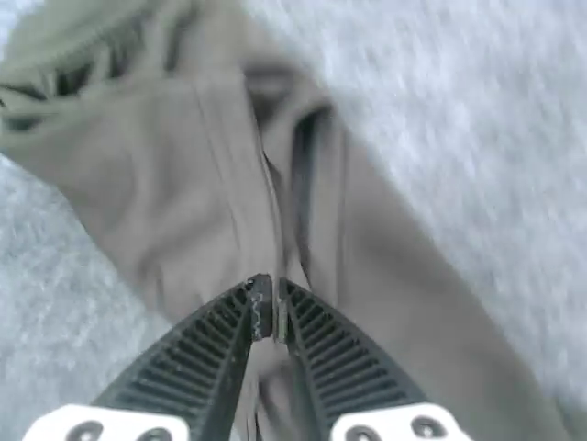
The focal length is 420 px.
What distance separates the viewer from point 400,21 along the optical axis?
19.7 cm

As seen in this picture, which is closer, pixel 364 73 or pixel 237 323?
pixel 237 323

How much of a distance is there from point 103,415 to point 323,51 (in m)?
0.174

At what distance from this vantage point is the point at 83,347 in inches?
8.22

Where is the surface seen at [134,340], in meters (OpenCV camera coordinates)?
(-0.078, 0.062, 0.209)

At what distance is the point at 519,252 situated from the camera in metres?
0.214

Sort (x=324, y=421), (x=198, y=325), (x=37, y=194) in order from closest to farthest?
1. (x=324, y=421)
2. (x=198, y=325)
3. (x=37, y=194)

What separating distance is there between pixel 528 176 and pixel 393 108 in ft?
0.248

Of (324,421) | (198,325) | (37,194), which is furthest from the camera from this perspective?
(37,194)

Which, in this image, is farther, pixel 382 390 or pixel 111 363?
pixel 111 363

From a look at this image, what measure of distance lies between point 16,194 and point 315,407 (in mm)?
180

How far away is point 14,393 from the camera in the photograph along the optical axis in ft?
0.694

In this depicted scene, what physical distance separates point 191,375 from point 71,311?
0.145m

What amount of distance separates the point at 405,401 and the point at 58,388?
197 mm

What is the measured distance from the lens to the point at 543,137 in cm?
20.4

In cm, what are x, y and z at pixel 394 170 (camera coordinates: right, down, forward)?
(5.2, -2.3, 20.5)

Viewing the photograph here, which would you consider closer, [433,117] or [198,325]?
[198,325]

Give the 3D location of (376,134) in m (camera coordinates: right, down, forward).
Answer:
(0.042, -0.040, 0.203)

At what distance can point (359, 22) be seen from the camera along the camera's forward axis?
196 mm

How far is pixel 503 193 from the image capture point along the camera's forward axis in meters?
0.208

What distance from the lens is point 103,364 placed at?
0.211 metres

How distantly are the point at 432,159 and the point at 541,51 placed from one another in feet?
0.234

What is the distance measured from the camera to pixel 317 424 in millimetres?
80
